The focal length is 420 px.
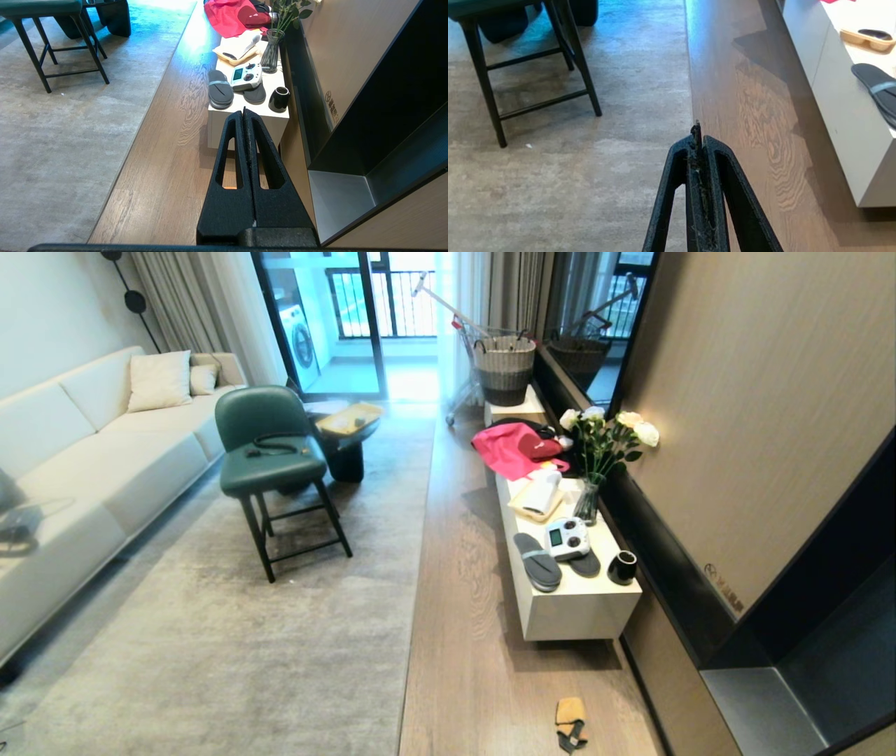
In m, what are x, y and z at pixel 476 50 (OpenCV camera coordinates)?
(-0.641, -0.246, 1.372)

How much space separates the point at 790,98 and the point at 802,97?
5.4 cm

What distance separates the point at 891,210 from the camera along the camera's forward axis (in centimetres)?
136.6

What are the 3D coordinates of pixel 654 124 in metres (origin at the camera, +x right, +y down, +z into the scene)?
(-0.073, -0.001, 1.694)

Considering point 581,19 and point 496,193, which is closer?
point 496,193

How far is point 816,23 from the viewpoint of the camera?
5.363 feet

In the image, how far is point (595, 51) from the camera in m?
2.092

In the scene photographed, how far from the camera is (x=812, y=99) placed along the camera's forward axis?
1.803 m

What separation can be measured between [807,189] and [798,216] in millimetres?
125

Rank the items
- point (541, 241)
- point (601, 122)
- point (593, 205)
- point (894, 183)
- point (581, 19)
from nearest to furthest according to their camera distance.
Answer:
1. point (894, 183)
2. point (541, 241)
3. point (593, 205)
4. point (601, 122)
5. point (581, 19)

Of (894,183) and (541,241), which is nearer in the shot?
(894,183)

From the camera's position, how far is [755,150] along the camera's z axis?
5.173 ft

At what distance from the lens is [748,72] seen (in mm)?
1948

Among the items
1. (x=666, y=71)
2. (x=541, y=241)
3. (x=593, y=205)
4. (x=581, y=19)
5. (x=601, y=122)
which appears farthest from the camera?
(x=581, y=19)

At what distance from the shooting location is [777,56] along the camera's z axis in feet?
6.694

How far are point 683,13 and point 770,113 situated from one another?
2.962ft

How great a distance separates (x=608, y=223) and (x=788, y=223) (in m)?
0.594

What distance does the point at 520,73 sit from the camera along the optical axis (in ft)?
6.476

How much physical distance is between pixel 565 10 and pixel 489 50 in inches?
34.46

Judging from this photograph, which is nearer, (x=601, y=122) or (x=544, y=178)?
(x=544, y=178)

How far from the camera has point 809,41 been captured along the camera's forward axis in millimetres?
1727

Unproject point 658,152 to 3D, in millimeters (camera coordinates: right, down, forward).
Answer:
(-54, 106, 1572)

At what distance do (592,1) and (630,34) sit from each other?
25.4 centimetres
